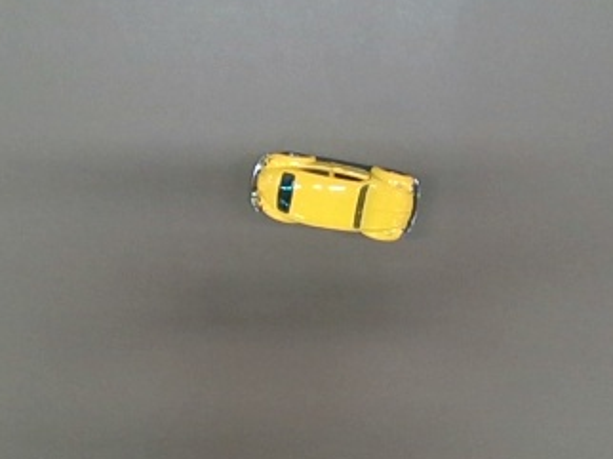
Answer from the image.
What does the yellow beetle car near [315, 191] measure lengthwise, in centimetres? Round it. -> 11
